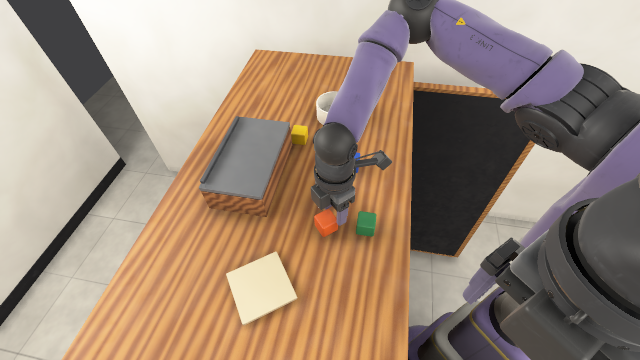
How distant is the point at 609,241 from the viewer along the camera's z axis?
0.424 ft

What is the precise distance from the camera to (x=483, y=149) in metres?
1.205

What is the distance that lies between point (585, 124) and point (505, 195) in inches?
66.32

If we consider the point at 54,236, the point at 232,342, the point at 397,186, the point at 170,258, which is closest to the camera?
the point at 232,342

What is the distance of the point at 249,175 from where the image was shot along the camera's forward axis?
65.2 cm

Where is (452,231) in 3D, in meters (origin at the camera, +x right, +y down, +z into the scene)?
(0.678, 0.264, 1.646)

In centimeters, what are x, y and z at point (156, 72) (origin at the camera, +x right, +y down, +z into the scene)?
(-84.8, -55.8, 166.9)

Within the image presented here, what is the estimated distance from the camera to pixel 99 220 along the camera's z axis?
6.825 feet

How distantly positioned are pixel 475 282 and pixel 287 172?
55.5 centimetres

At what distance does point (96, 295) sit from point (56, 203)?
606 mm

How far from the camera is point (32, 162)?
1.726m

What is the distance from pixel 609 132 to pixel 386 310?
1.295 feet

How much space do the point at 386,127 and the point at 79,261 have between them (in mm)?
2009

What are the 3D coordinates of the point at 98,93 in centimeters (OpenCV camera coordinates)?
(-205.0, -80.1, 297.7)

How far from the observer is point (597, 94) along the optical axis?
37.6 centimetres

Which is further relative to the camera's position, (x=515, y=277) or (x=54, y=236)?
(x=54, y=236)

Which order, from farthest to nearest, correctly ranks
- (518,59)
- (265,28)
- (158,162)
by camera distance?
(158,162), (265,28), (518,59)

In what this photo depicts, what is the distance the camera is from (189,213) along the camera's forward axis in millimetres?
685

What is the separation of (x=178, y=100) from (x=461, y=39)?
1700 mm

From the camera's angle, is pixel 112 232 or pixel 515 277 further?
pixel 112 232

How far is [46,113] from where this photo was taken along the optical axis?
1.765 m

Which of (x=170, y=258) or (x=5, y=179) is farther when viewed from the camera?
(x=5, y=179)

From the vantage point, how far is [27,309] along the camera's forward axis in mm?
1726
